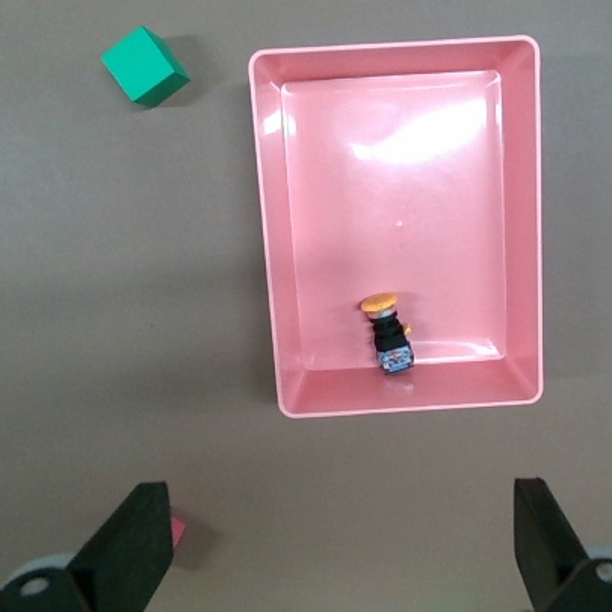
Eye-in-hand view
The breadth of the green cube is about 55 mm.
